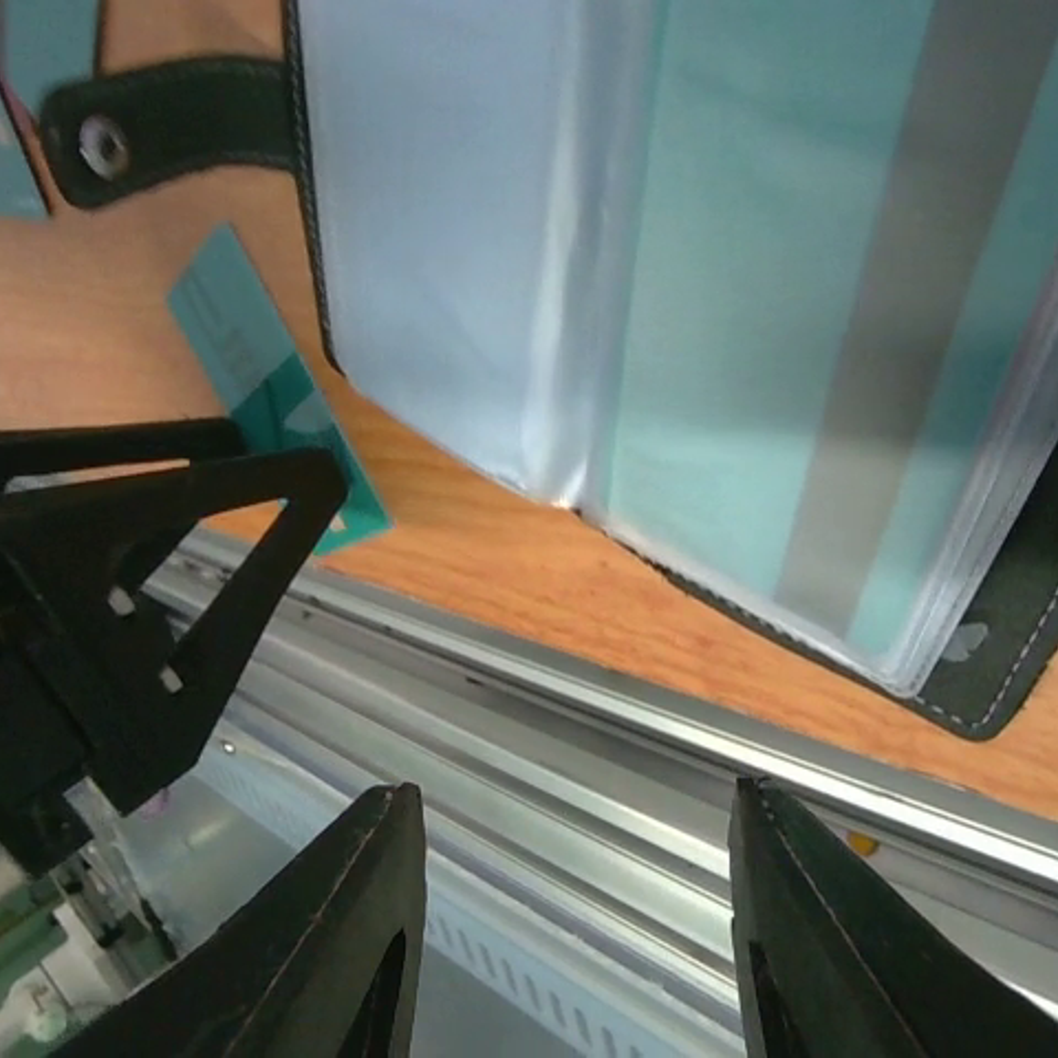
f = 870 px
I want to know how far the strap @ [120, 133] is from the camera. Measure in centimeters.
15.4cm.
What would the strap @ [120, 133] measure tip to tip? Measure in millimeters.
45mm.
